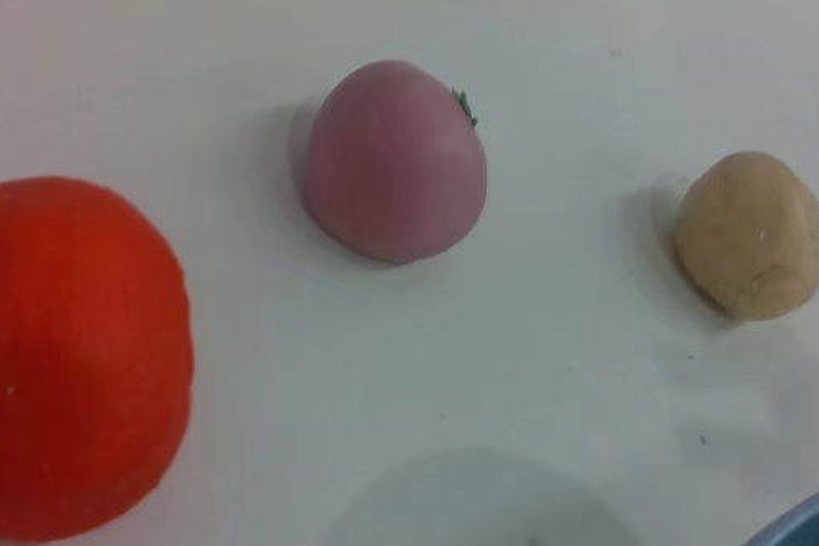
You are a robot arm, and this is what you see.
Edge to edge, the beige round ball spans 6.2 cm.
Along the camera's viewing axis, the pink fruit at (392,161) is 30.0 cm out.
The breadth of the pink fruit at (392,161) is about 5.9 cm.
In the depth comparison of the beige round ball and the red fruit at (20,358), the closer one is the red fruit.
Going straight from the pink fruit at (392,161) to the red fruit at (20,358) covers 13.7 cm.
